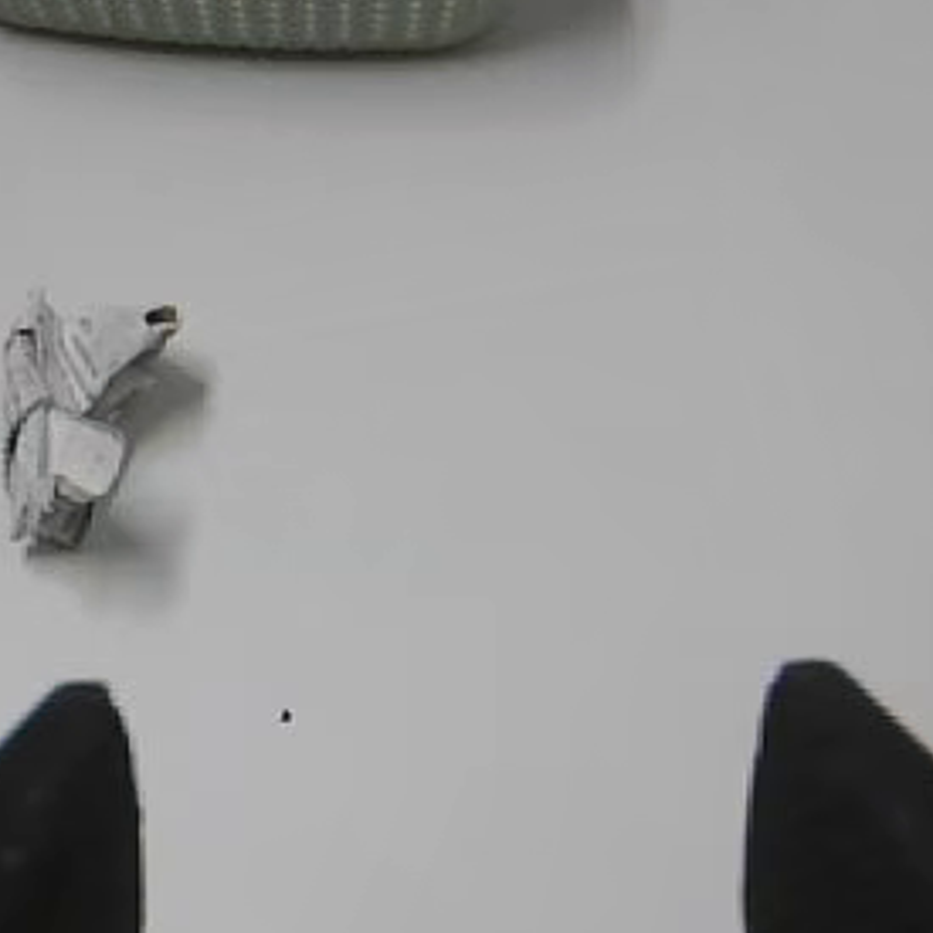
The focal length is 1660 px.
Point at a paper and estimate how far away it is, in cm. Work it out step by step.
Location: (72, 374)
Endpoints: (17, 536), (103, 307)
Apparent size = sqrt((103 - 17)**2 + (536 - 307)**2) = 245 px
Real size ~ 6.2 cm
Distance = focal length * real size / apparent size = 1660 * 6.2 / 245 = 42.0 cm
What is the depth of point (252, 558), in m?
0.397
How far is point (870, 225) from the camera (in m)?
0.476
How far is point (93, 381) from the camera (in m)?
0.404
